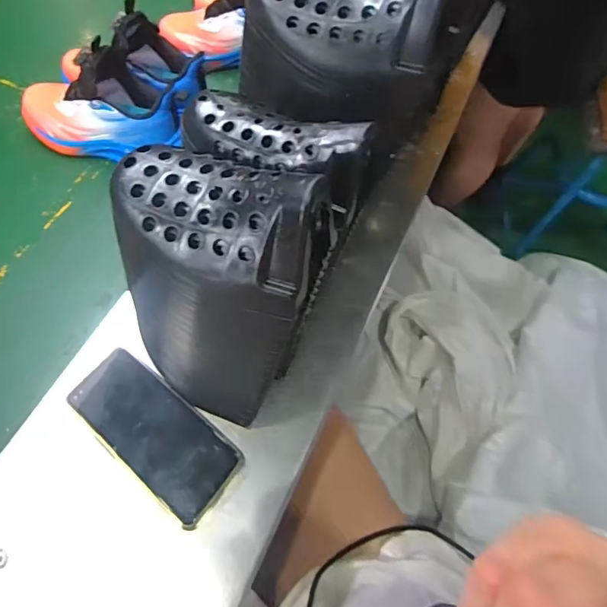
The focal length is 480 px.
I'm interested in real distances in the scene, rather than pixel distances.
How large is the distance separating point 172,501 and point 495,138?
3.583 feet

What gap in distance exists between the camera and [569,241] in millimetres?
1678

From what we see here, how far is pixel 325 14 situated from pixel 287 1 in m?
0.032

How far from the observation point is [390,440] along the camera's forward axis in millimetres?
987

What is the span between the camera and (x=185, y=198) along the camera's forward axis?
0.277 m

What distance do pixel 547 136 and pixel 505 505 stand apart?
35.80 inches

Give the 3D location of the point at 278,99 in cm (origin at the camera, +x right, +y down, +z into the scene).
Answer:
(-2.4, -17.8, 39.4)

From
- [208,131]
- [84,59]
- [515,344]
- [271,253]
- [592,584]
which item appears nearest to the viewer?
[592,584]

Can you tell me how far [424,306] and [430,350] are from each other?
3.02 inches

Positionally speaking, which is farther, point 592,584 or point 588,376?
point 588,376

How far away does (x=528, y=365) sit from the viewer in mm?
993

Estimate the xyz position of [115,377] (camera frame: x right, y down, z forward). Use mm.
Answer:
(-177, 65, 434)

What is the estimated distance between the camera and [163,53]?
609 millimetres

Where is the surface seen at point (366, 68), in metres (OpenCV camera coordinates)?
(0.043, -0.177, 0.350)

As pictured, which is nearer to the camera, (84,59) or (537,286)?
(84,59)

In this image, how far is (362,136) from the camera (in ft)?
0.962

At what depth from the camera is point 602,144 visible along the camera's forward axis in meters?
1.058

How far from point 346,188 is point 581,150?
3.229ft

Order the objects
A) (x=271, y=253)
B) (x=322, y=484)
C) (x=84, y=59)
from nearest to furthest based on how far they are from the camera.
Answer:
1. (x=271, y=253)
2. (x=84, y=59)
3. (x=322, y=484)

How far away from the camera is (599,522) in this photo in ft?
3.123

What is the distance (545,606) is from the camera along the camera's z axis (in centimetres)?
16.2

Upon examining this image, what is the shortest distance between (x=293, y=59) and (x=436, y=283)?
0.727 m
